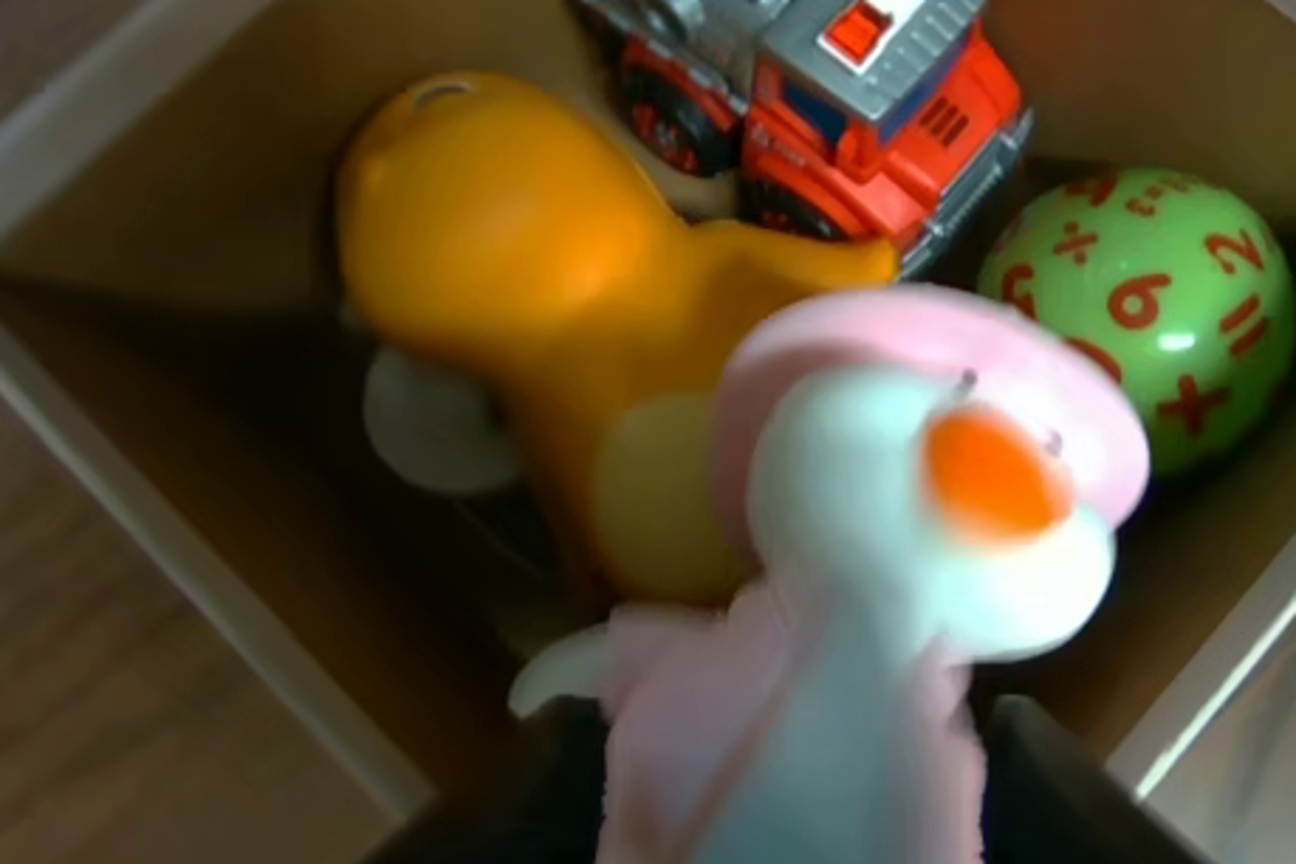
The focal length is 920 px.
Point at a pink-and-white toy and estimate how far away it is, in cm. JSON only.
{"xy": [933, 467], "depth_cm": 12.3}
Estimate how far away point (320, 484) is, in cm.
21.8
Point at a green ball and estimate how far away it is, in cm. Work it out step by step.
Position in the image: (1136, 261)
Edges: (1057, 189), (1267, 406)
Size in pixels = √((1267 - 1057)² + (406 - 189)²) = 302 px
Real size ≈ 6.1 cm
Depth = focal length · real size / size in pixels = 920 · 6.1 / 302 = 18.6 cm
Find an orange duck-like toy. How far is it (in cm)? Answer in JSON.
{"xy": [532, 278], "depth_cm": 16.9}
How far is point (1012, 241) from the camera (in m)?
0.196
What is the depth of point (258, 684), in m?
0.226
